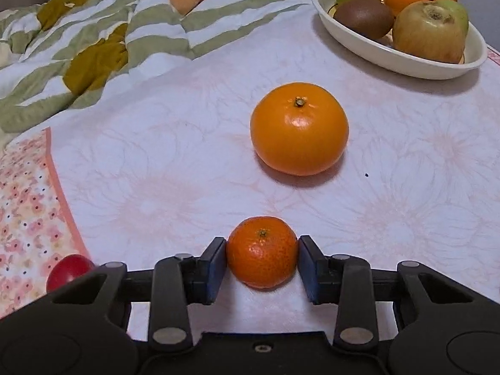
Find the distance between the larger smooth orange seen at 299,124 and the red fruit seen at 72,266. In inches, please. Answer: 5.7 in
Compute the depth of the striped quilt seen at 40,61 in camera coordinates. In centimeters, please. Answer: 56.4 cm
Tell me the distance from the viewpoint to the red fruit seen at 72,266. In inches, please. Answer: 5.5 in
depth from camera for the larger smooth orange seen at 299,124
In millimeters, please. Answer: 169 mm
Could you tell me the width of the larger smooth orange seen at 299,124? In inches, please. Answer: 2.3 in
